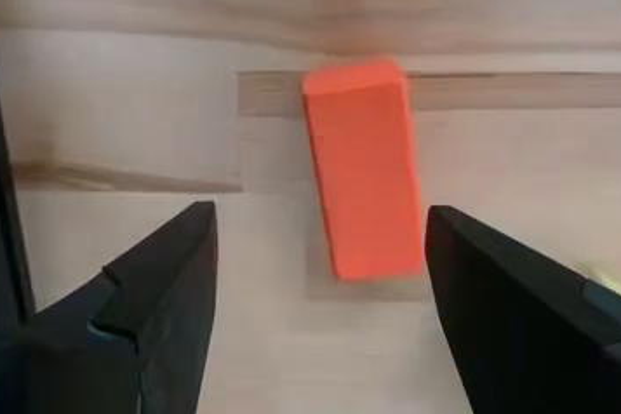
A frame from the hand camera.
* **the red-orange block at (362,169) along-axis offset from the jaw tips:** 0.06 m
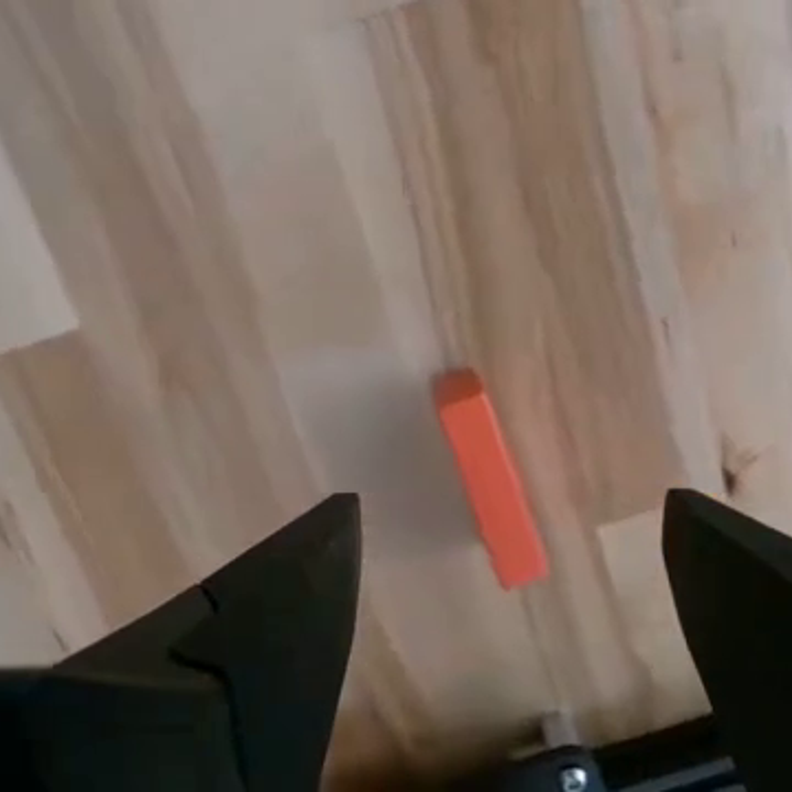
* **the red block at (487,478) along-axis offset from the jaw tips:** 0.09 m
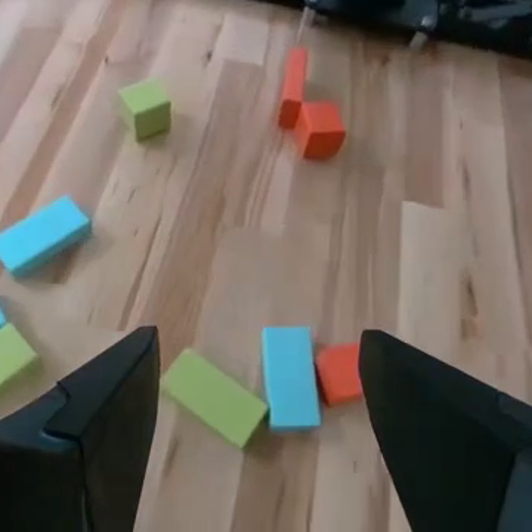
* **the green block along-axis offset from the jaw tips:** 0.14 m
